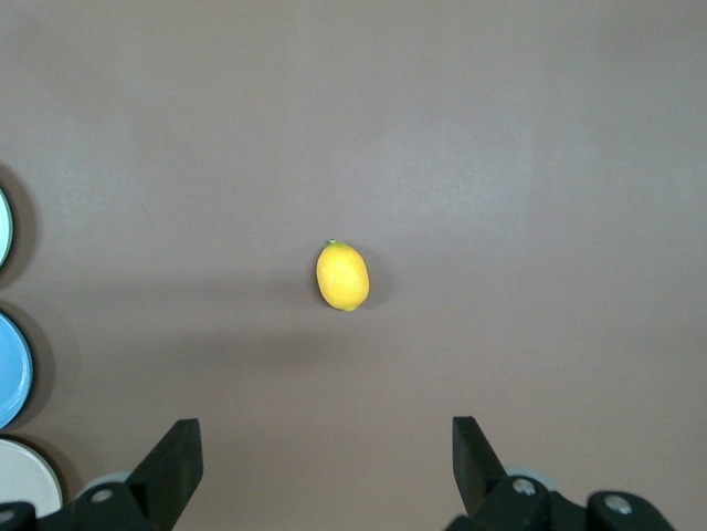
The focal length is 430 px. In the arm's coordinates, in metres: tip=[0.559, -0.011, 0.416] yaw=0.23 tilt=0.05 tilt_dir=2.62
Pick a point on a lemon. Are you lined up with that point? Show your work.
Lemon: at (344, 277)
Going straight down, the gripper lands at: (356, 291)
Error right in the picture: about -0.014 m
Error up in the picture: about 0.018 m
Picture right, in the arm's axes = (cos(yaw), sin(yaw)) = (cos(0.23), sin(0.23)) = (0.974, 0.228)
Picture up, in the arm's axes = (-sin(yaw), cos(yaw)) = (-0.228, 0.974)
Move = error right * picture right + error up * picture up = -0.014 * (0.974, 0.228) + 0.018 * (-0.228, 0.974) = (-0.018, 0.014) m
Target = tip + move = (0.559, -0.011) + (-0.018, 0.014) = (0.541, 0.003) m
Length of the move = sqrt((-0.018)^2 + 0.014^2) = 0.023 m
Lined up (within 0.02 m)? 0.023 >= 0.02, so no
